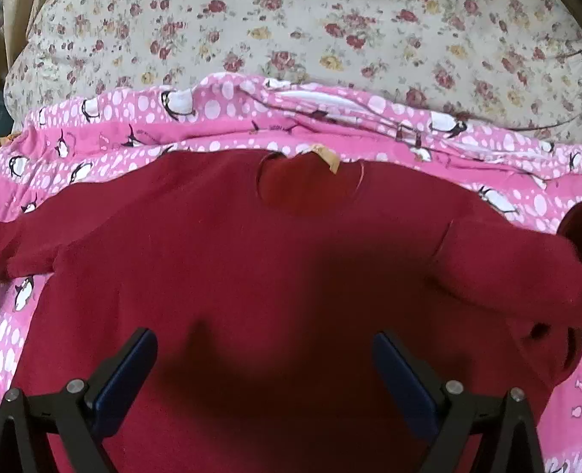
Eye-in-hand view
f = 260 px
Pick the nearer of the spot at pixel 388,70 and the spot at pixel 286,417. The spot at pixel 286,417
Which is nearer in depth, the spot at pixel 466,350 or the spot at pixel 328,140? The spot at pixel 466,350
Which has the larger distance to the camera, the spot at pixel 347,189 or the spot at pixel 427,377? The spot at pixel 347,189
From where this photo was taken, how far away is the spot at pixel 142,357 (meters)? Approximately 0.087 m
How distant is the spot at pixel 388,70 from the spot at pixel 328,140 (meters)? Approximately 0.117 m
